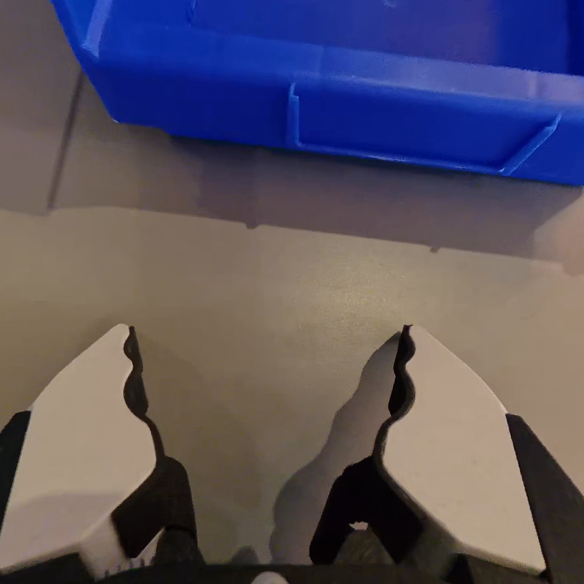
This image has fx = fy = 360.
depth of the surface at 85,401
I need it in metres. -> Roughly 0.082 metres.
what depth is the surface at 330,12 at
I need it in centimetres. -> Roughly 19.4 centimetres.
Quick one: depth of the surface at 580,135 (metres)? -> Roughly 0.124 metres.
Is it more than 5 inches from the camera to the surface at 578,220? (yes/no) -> Yes.
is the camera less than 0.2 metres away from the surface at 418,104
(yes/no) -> Yes.
